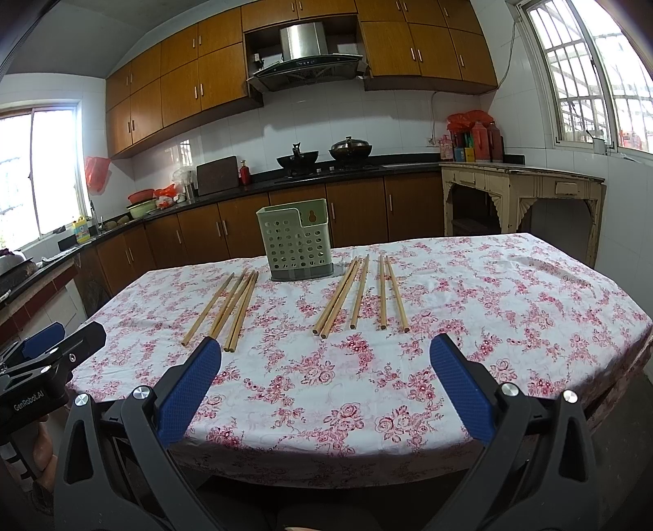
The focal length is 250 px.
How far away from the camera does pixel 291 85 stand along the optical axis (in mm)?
1725

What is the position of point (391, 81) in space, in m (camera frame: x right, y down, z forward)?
(0.514, -1.441, 1.546)

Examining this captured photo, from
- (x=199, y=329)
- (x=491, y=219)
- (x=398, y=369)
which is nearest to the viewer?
(x=398, y=369)

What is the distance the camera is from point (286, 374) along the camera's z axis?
271mm

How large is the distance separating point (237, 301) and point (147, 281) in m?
0.408

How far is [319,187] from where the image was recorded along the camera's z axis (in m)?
1.578

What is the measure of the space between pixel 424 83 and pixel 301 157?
123.4 cm

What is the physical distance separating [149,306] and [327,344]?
42.8 cm

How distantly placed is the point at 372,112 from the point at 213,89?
133.9 centimetres

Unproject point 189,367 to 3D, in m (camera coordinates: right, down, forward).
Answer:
(-0.052, 0.039, 0.081)

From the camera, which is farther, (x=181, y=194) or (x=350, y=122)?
(x=181, y=194)

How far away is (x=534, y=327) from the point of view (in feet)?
0.836

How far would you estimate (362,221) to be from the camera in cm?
165.5

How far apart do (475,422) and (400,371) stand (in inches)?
8.02

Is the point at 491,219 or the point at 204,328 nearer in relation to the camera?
the point at 204,328

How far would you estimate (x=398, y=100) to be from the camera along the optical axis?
1.794 m

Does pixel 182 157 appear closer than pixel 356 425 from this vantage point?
No

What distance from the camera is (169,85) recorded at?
1422mm

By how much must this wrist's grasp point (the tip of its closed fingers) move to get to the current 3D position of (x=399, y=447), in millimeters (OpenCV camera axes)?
(62, 121, 40)

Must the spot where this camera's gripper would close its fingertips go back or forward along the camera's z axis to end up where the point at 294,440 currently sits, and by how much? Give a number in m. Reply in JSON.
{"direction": "forward", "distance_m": 0.060}

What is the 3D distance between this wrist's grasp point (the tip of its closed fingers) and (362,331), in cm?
21.2

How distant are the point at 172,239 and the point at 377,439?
2.050 meters

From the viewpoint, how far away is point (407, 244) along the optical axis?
614 millimetres

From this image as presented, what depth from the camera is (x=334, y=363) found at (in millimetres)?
281

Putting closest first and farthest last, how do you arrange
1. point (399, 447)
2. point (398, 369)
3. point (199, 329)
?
point (399, 447) < point (398, 369) < point (199, 329)

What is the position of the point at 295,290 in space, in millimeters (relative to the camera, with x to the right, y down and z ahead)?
(-56, 46, 458)

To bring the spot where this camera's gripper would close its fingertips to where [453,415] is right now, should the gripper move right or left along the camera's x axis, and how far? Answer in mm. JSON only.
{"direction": "right", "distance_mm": 119}
